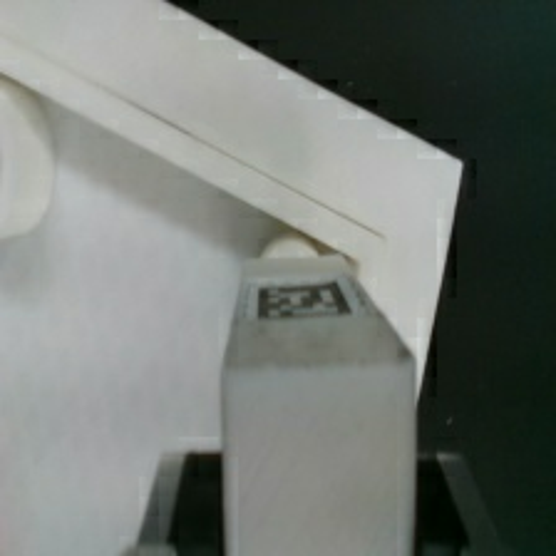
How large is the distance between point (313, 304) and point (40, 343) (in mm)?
135

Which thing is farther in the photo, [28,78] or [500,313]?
[500,313]

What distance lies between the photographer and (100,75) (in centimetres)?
12.8

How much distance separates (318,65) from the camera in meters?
0.155

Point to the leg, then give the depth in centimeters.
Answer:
(318, 398), 5.7 centimeters

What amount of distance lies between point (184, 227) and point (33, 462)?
0.087 meters

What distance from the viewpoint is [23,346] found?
0.535ft

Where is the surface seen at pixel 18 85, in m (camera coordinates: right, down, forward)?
(-0.094, -0.038, 0.140)

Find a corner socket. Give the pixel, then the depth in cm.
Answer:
(294, 244), 13.7 cm

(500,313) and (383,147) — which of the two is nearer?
(383,147)

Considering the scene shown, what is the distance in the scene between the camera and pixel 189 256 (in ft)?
0.524

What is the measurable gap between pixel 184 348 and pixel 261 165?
0.060 metres

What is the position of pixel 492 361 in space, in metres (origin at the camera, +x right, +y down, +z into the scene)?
(0.088, 0.021, 0.164)

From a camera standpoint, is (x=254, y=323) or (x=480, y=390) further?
(x=480, y=390)

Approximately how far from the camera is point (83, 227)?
0.521ft

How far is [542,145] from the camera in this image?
15.7cm

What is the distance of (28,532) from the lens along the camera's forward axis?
6.69 inches

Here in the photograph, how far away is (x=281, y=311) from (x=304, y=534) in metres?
0.026

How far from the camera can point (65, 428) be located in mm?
166
